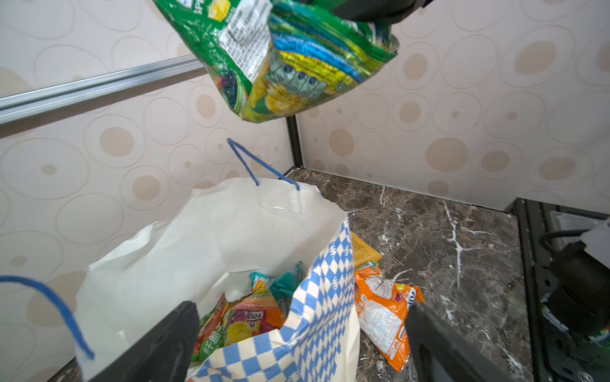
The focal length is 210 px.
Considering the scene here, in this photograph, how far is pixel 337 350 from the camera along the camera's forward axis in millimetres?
287

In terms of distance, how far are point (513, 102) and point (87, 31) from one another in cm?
88.2

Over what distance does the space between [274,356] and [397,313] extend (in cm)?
29.1

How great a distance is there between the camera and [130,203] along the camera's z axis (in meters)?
0.495

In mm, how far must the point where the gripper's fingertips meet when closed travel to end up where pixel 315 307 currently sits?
104

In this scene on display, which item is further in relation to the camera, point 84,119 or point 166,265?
point 84,119

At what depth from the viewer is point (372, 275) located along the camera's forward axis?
418mm

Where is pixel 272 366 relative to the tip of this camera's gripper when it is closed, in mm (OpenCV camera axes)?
(-23, 72, 64)

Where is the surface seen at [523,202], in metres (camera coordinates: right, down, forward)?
(0.586, 0.030, 0.564)

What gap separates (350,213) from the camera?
63.6cm

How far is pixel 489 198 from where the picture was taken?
2.031 feet

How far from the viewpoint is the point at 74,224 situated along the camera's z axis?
424mm

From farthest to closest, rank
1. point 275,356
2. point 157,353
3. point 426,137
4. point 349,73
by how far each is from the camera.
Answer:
point 426,137, point 275,356, point 349,73, point 157,353

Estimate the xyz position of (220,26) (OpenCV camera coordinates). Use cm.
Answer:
(-4.7, -8.7, 12.0)

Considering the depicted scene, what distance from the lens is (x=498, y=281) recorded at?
0.420m

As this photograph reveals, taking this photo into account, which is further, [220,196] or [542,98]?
[542,98]

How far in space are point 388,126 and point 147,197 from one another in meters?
0.704

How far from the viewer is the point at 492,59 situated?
47.4 centimetres

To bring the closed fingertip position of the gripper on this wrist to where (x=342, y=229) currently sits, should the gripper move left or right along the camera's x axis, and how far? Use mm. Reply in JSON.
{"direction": "right", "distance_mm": 47}

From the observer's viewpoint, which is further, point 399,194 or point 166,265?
point 399,194

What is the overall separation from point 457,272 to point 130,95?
0.775m

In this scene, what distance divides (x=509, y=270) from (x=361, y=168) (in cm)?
48.9

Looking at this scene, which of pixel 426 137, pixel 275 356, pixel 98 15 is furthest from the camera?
pixel 426 137

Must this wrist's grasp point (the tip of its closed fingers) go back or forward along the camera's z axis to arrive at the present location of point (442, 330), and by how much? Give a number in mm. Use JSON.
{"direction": "back", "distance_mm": 21}

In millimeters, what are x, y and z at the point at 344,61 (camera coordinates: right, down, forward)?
(21, -61, 108)

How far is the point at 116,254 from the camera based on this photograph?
0.820ft

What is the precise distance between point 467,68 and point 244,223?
608mm
